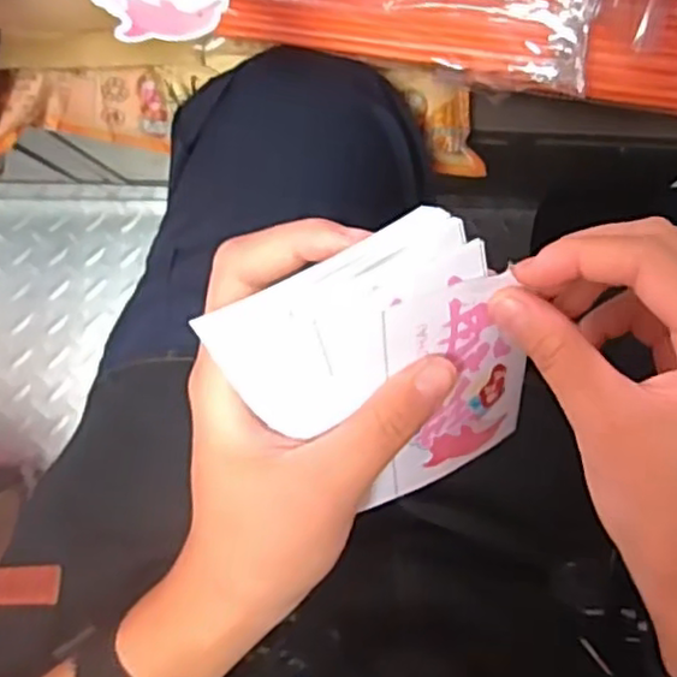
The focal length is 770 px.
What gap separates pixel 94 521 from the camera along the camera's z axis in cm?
46.4

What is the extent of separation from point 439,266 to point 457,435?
8.2 centimetres

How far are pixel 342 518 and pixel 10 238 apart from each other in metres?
0.910

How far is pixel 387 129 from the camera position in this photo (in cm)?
50.7

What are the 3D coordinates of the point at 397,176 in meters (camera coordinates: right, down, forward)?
(0.045, -0.110, 0.520)

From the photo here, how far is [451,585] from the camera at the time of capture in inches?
16.96

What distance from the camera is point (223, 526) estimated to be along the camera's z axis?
0.271 metres

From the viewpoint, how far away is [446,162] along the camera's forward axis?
0.617 metres

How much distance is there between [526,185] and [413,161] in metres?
0.496

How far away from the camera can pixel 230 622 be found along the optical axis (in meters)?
0.276

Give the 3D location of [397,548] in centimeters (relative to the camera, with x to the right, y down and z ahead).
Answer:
(3.9, 12.2, 45.6)

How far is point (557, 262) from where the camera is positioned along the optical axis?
245mm

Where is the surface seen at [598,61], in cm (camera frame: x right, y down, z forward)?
(18.4, -19.3, 51.0)

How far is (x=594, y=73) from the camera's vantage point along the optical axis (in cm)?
51.6

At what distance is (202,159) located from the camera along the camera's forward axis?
516mm
